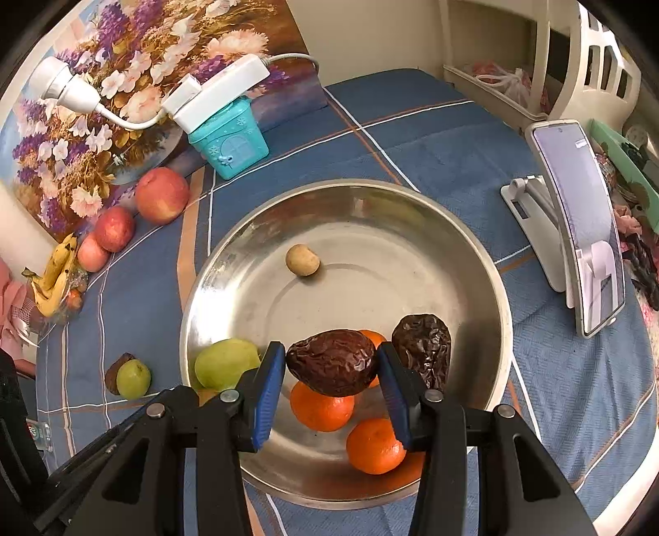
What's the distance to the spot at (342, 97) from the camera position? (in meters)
0.300 m
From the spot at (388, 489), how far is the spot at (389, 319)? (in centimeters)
11.1 cm
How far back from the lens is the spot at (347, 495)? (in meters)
0.105 m
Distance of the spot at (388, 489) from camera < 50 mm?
no
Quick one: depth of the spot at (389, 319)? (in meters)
0.168 m
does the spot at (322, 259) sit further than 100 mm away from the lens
yes
